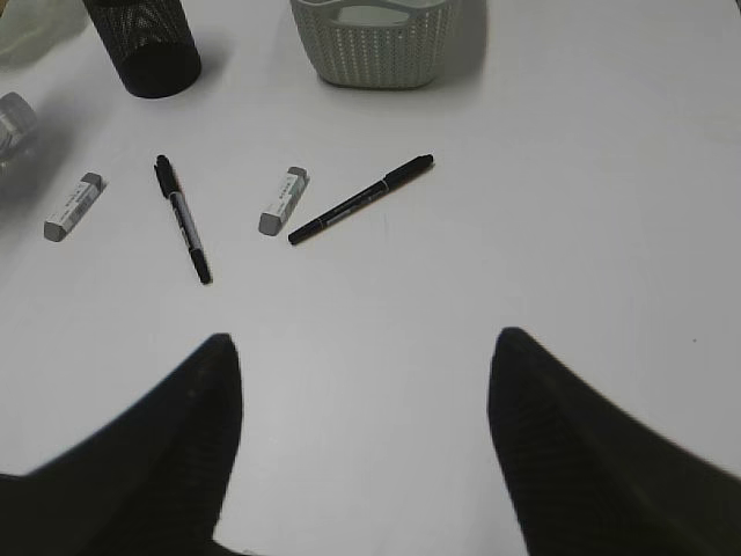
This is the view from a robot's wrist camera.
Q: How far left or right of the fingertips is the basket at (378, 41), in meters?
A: From here, 0.017 m right.
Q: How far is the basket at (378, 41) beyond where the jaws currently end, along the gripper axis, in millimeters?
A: Still 403 mm.
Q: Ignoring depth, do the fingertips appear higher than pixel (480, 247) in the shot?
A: No.
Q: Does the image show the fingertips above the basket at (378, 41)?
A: No.
